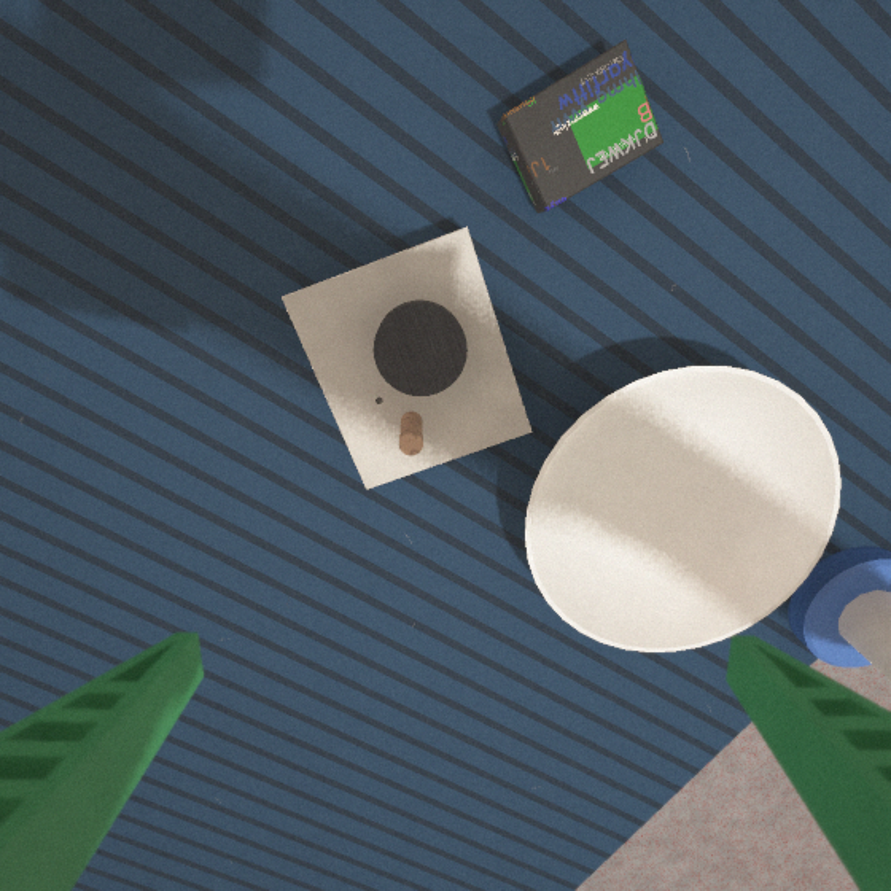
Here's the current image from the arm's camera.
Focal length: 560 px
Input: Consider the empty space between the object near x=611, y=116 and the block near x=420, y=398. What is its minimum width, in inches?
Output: 1.6 in
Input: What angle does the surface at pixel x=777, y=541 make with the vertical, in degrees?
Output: 36 deg
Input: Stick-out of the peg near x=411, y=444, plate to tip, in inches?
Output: 1.5 in
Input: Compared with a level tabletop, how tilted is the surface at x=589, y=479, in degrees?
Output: 7 deg
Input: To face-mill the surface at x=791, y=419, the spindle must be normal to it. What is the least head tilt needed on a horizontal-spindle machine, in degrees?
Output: 29 deg
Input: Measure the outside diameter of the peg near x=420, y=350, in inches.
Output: 1.9 in
